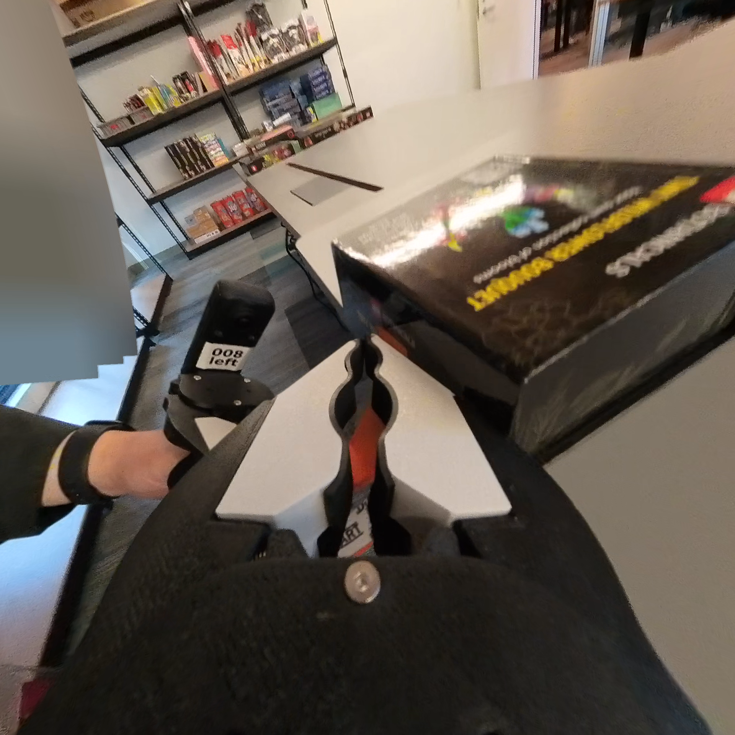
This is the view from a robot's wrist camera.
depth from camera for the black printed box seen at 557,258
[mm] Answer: Approx. 94 millimetres.
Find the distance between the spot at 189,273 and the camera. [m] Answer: Approx. 3.175 metres.
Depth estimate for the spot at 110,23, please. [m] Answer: Approx. 2.481 metres.
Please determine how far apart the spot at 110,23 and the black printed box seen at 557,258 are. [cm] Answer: Approx. 420.4 centimetres.
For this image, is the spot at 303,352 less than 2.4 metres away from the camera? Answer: Yes.
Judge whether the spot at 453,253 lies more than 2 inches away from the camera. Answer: Yes.
